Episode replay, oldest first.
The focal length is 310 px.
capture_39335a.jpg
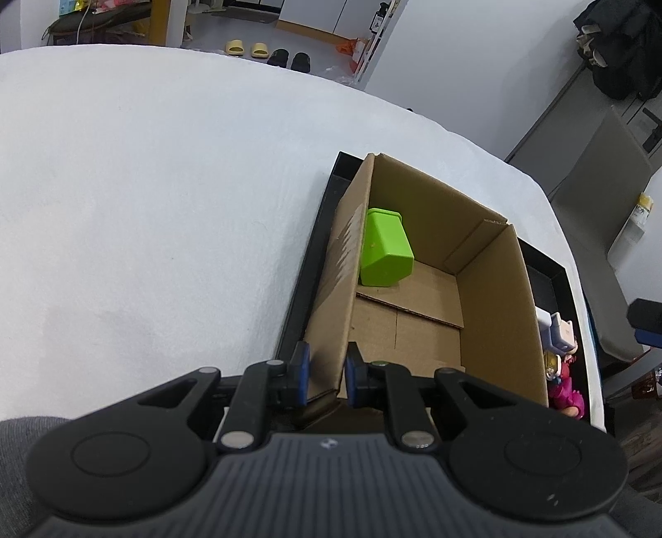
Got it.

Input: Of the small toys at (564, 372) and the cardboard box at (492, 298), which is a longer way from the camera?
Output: The small toys are further away.
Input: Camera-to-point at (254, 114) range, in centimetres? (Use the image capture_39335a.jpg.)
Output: About 39.2 centimeters.
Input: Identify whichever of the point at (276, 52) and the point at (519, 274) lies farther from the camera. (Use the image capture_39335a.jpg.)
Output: The point at (276, 52) sits farther back.
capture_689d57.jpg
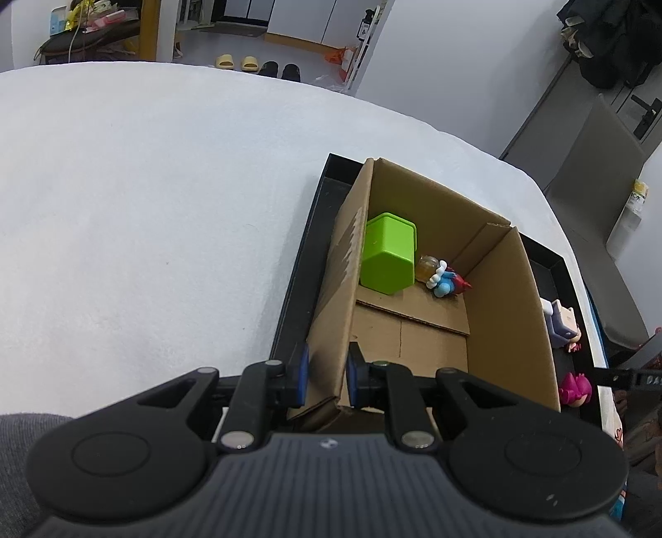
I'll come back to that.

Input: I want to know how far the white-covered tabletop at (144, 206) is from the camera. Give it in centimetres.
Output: Depth: 26.7 centimeters.
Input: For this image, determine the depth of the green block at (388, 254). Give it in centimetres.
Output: The depth is 23.8 centimeters.
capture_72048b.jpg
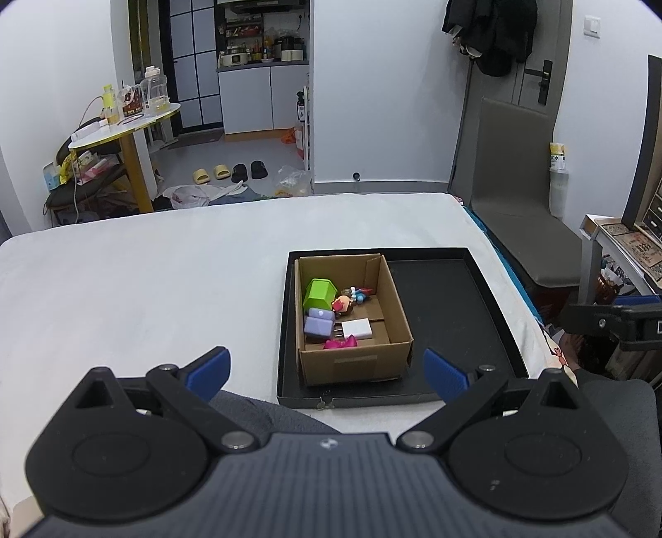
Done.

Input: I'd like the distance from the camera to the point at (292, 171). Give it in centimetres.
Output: 177.9 centimeters from the camera.
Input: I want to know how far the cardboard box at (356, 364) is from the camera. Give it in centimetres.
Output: Roughly 41.2 centimeters from the viewpoint.
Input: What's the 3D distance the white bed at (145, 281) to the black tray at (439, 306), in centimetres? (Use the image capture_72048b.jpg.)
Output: roughly 65.5 centimeters
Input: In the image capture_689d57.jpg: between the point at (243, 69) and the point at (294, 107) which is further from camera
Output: Looks like the point at (243, 69).
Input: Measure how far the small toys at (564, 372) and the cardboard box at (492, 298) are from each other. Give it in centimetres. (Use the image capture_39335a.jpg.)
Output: Close to 19.7 centimeters.
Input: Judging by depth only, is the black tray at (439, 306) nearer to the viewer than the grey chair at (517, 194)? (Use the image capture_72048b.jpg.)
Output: Yes
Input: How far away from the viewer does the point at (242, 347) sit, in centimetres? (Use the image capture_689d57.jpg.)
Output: Maybe 22.0 centimeters.
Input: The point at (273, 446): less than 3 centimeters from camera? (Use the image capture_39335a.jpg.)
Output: No
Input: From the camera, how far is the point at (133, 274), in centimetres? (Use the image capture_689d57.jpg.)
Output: 22.4 centimeters or so.
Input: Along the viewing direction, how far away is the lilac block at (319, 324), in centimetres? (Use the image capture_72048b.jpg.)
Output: The camera is 49.4 centimeters from the lilac block at (319, 324).
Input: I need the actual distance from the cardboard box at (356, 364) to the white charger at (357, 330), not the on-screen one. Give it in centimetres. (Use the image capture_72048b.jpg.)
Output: roughly 10.2 centimeters
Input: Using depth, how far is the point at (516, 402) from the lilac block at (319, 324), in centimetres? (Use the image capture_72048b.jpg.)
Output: roughly 42.3 centimeters
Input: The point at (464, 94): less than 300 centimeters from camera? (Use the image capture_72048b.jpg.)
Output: Yes
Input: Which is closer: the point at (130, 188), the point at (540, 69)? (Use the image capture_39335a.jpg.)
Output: The point at (130, 188) is closer.
